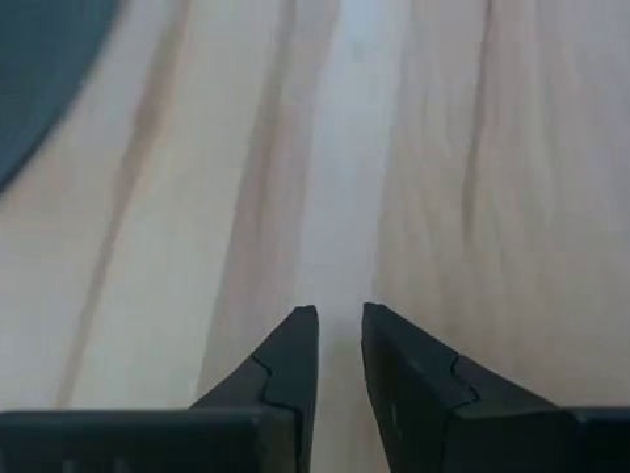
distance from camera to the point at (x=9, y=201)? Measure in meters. 0.15 meters
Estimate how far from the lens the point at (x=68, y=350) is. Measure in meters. 0.13 meters
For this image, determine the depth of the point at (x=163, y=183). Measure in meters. 0.15 meters
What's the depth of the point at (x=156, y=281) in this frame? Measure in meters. 0.14 meters
